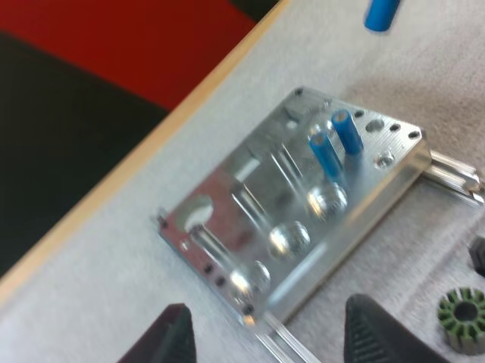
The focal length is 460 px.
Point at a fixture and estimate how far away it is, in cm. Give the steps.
Location: (303, 219)
Edge pixels: (226, 301), (411, 124)
Span in pixels = √((411 - 226)² + (301 - 124)²) = 256 px
True span ≈ 23.3 cm
Depth = focal length · true span / span in pixels = 460 · 23.3 / 256 = 41.9 cm
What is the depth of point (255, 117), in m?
0.623
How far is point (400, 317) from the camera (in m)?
0.382
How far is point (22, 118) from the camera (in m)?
0.861
